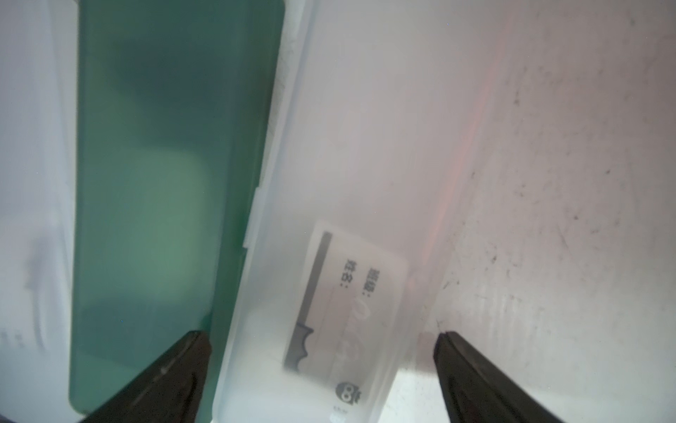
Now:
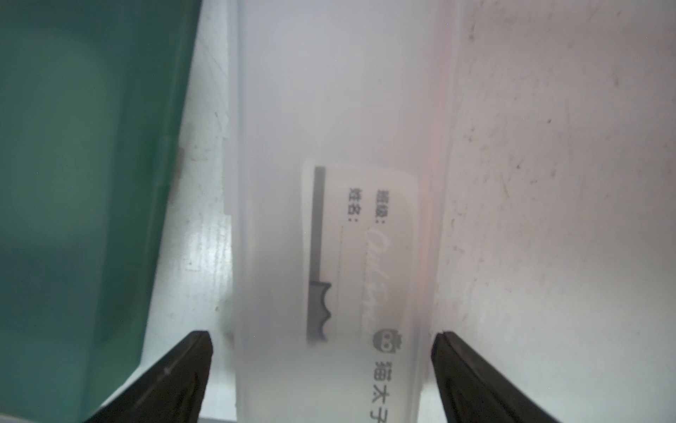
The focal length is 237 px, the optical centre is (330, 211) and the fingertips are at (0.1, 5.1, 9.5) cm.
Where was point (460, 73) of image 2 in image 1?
[504, 136]
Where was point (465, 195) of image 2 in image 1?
[520, 247]
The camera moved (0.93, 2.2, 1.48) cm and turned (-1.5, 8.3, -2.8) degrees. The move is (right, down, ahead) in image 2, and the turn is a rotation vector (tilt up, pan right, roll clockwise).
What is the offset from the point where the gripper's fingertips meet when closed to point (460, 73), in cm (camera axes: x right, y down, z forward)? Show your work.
Same point in image 1: (504, 136)
Lens distortion: small
Without the rotation = (504, 136) rotated by (1.5, -8.3, 2.8) degrees = (460, 143)
Shift in y = 143 − 73 = 70 px
Pixels from centre = 143 − 211 = -68 px
Depth = (focal length × move down − pixels from centre × move ahead) ÷ shift = (237 × 2.2 − (-68) × 1.48) ÷ 70 = (521.4 − (-100.64)) ÷ 70 = 622.04 ÷ 70 = 8.9 cm
Right of the camera ≈ 4.9 cm
Down from the camera ≈ -4.8 cm
Offset = (right, down, depth) − fingertips = (4.9, -4.8, 8.9) − (0.1, 5.1, 9.5) = (4.8, -9.9, -0.6) cm
Would closing now pinch that exact spot? no
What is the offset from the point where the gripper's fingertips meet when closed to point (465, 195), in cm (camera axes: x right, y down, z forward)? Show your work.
Same point in image 1: (520, 247)
Lens distortion: small
Without the rotation = (520, 247) rotated by (1.5, -8.3, 2.8) degrees = (467, 245)
Shift in y = 245 − 195 = 50 px
Pixels from centre = 245 − 211 = 34 px
Depth = (focal length × move down − pixels from centre × move ahead) ÷ shift = (237 × 2.2 − 34 × 1.48) ÷ 50 = (521.4 − 50.32) ÷ 50 = 471.08 ÷ 50 = 9.4 cm
Right of the camera = (x − centre x) × depth ÷ focal length = (465 − 330) × 9.4 ÷ 237 = 5.4 cm
Down from the camera = (y − centre y) × depth ÷ focal length = (195 − 211) × 9.4 ÷ 237 = -0.6 cm
Offset = (right, down, depth) − fingertips = (5.4, -0.6, 9.4) − (0.1, 5.1, 9.5) = (5.3, -5.7, -0.1) cm
Would closing now pinch that exact spot? no
